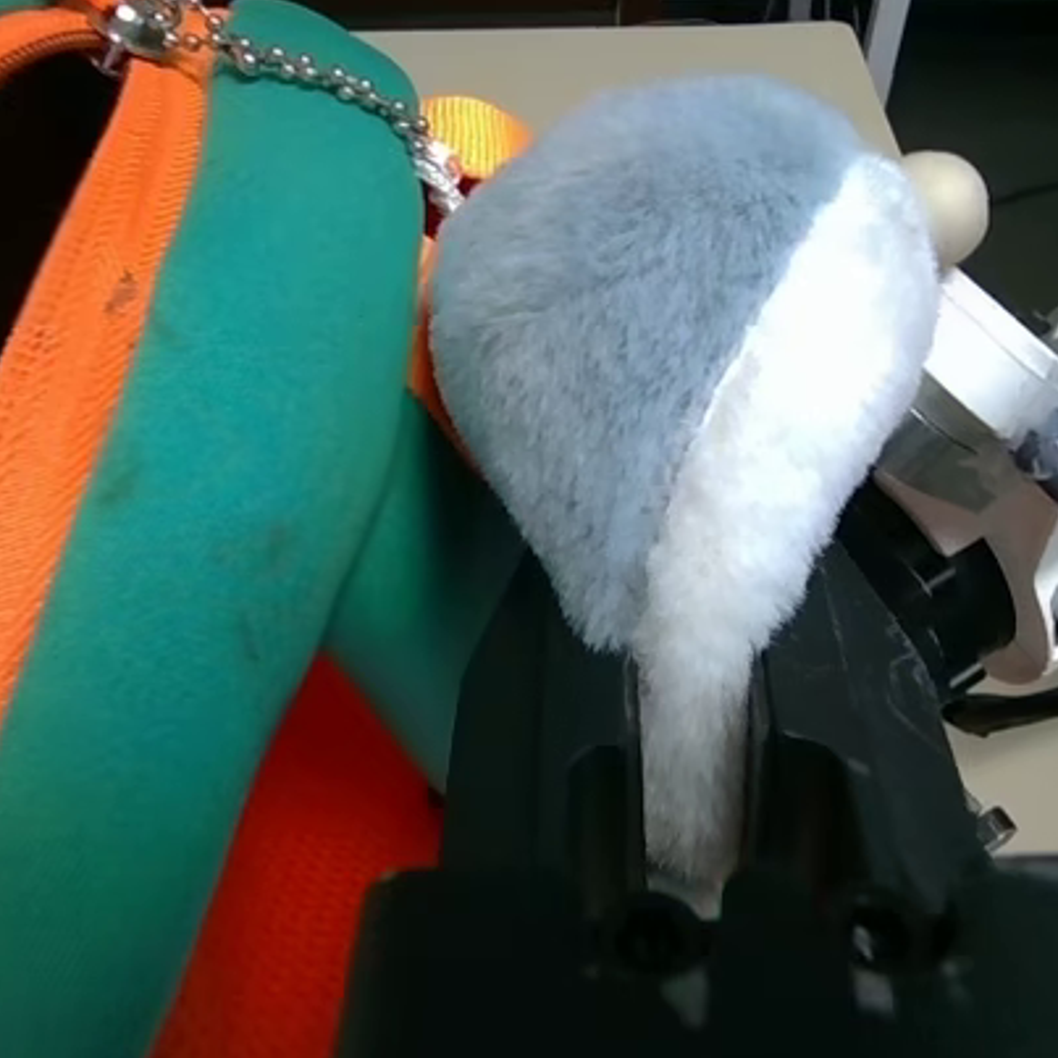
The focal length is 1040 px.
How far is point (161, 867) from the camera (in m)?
0.090
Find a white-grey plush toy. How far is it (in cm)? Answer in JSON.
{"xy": [673, 345], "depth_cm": 8.8}
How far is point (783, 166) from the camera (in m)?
0.097
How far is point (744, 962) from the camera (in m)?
0.061
